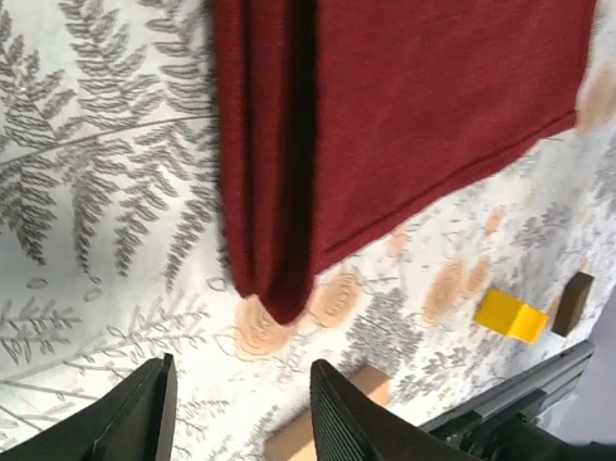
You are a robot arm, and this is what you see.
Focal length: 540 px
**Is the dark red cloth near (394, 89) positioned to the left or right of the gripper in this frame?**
right

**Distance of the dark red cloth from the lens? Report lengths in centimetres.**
19.0

